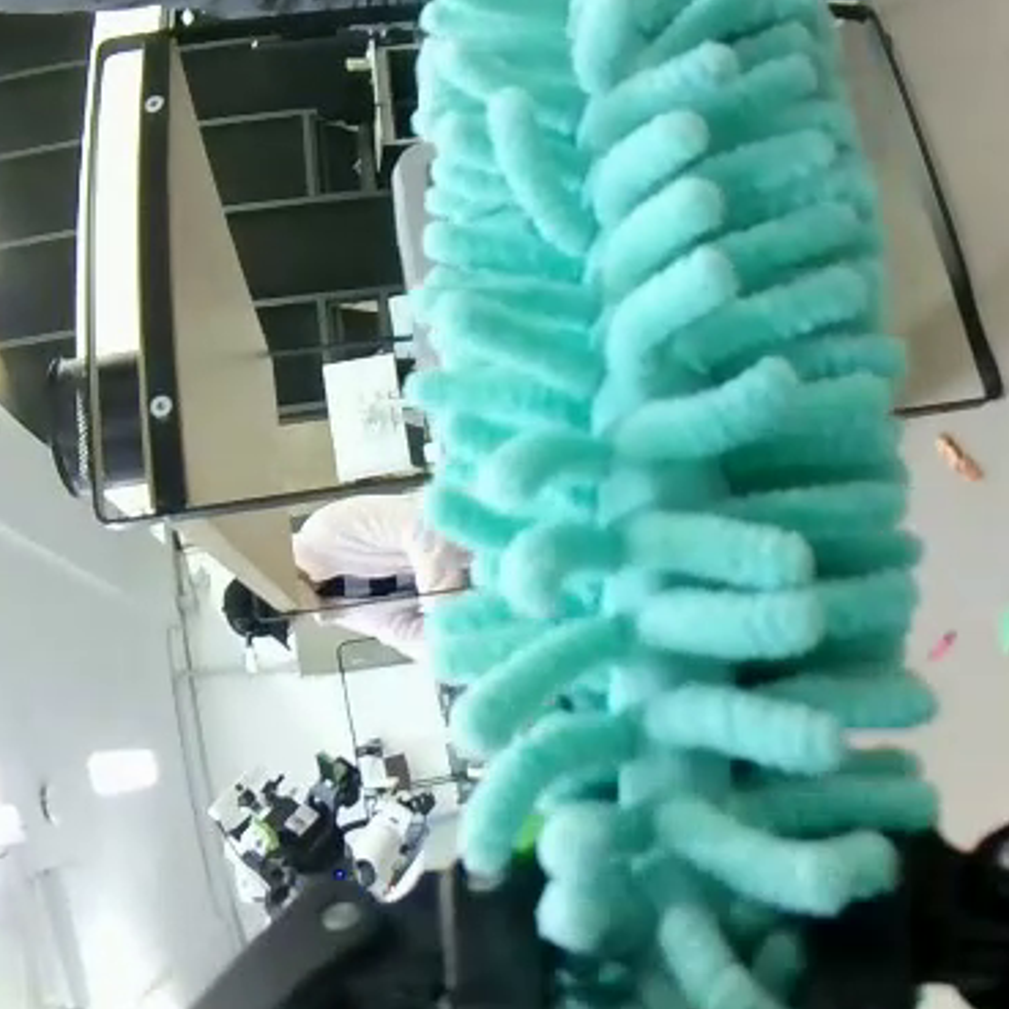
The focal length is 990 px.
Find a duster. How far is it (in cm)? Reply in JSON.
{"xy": [657, 395], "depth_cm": 11.0}
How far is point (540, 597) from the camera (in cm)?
10.6
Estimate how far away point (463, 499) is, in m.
0.116
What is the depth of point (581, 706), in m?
0.106
